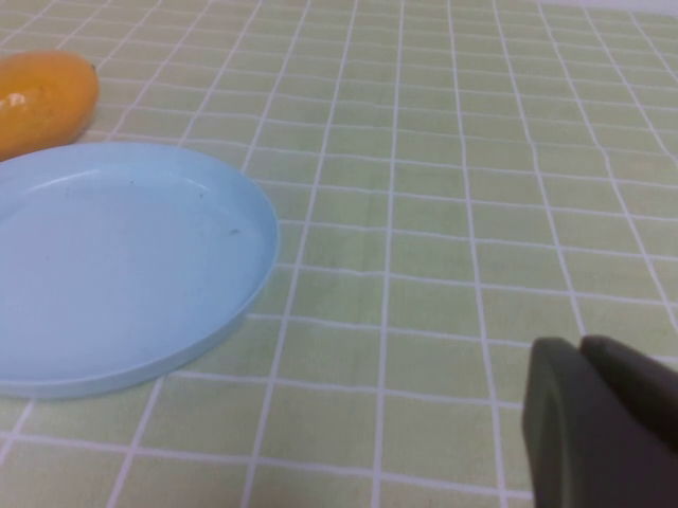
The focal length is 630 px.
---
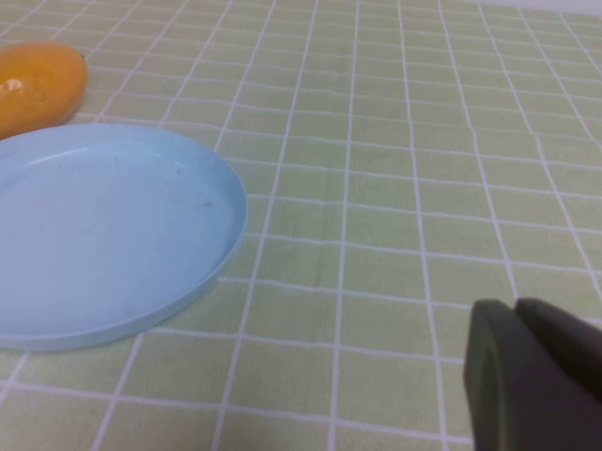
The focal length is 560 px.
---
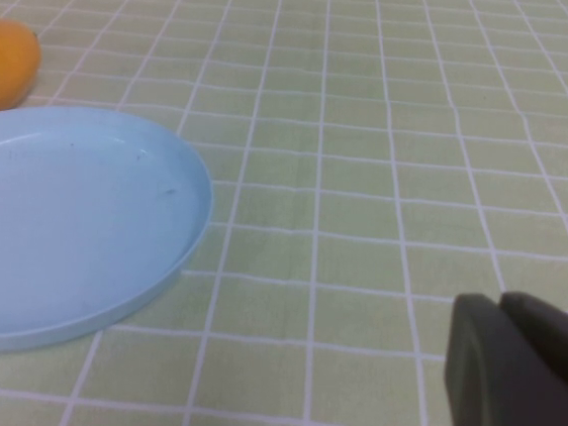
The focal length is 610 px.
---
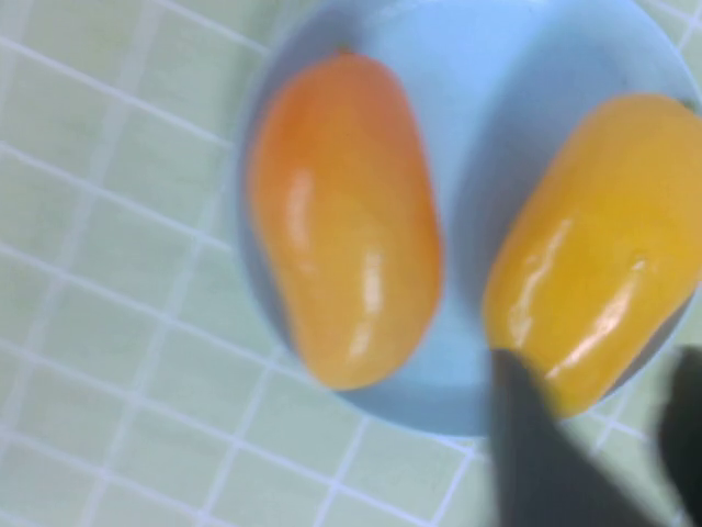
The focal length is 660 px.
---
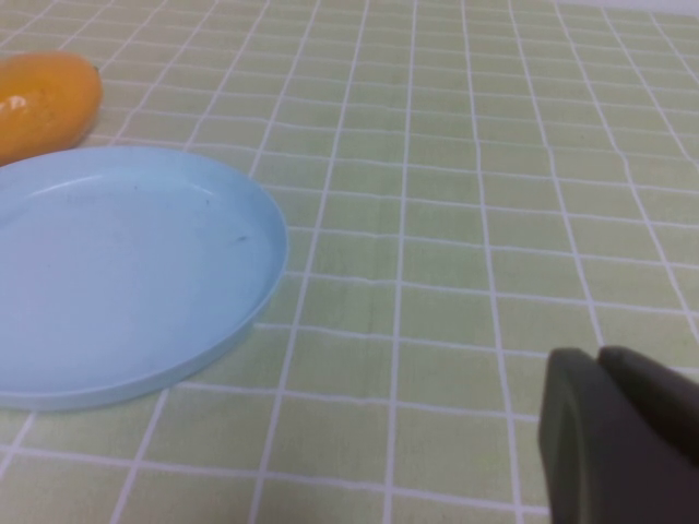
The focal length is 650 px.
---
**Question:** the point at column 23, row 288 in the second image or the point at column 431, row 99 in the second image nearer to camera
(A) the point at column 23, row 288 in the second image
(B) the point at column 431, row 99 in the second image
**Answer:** A

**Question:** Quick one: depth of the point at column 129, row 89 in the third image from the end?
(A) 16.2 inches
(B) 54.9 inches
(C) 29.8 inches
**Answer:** A

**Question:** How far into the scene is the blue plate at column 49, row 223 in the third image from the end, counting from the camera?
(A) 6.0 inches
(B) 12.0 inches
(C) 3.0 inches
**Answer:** B

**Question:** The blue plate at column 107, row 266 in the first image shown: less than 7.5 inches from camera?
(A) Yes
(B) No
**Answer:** B

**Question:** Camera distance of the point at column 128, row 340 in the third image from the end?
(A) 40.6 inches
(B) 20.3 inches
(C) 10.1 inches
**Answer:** C

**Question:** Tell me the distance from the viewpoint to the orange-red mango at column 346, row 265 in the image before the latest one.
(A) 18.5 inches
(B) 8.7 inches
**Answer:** B

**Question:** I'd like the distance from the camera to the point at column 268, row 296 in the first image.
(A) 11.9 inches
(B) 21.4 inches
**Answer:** A

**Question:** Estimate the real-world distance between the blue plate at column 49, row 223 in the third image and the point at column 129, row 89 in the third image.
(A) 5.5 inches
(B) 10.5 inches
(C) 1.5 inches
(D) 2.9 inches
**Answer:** A

